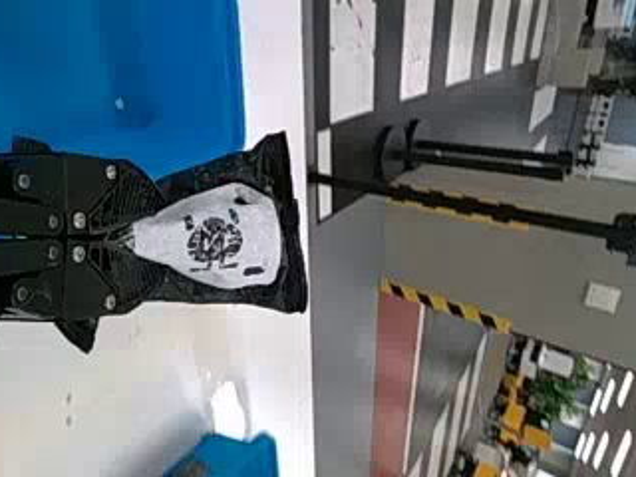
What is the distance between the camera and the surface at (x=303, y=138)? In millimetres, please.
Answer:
It's 509mm away.
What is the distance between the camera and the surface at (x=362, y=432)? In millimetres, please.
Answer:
It's 3279mm away.
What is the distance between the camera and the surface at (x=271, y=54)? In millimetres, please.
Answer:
It's 433mm away.
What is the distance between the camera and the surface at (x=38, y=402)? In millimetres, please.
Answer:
It's 319mm away.
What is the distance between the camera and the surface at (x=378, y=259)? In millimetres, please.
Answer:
It's 2710mm away.
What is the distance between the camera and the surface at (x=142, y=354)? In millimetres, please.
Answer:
It's 392mm away.
